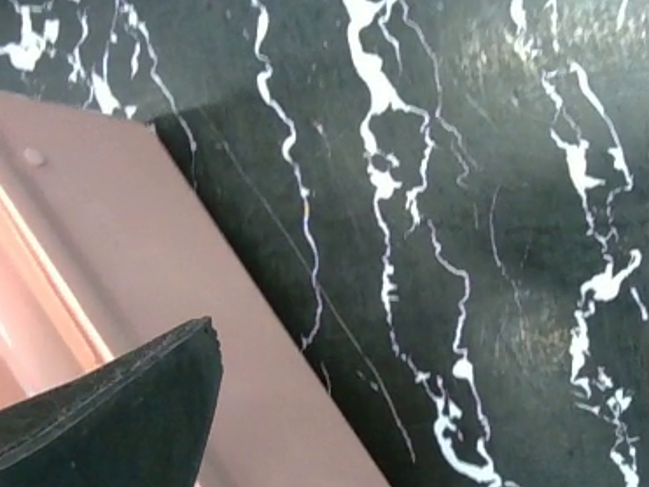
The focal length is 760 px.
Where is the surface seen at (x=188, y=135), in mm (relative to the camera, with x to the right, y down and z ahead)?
(-48, -39, 282)

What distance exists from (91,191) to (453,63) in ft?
0.39

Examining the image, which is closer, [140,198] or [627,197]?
[627,197]

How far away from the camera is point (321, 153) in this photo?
0.869 ft

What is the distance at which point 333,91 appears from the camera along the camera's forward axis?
0.852 ft

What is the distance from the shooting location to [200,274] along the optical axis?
0.25 meters

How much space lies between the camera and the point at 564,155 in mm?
235

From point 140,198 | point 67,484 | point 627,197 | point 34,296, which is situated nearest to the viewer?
point 67,484

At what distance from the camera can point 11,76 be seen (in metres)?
0.30

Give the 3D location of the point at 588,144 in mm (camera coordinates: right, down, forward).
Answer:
(84, -32, 232)

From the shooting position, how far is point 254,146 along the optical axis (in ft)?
0.90

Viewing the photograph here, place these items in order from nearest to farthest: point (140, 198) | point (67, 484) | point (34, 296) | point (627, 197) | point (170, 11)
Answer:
point (67, 484) → point (34, 296) → point (627, 197) → point (140, 198) → point (170, 11)

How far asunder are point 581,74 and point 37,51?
199 mm

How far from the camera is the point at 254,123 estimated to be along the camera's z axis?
27.2cm

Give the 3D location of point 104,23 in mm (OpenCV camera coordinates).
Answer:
(-78, -79, 286)

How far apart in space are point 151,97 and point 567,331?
0.554ft

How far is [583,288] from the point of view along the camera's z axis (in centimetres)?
24.0

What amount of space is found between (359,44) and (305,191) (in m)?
0.05

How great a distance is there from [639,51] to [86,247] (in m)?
0.17

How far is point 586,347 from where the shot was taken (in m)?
0.24

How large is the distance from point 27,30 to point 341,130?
0.13m

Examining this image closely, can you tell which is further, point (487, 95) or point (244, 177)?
point (244, 177)

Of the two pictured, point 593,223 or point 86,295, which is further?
point 593,223
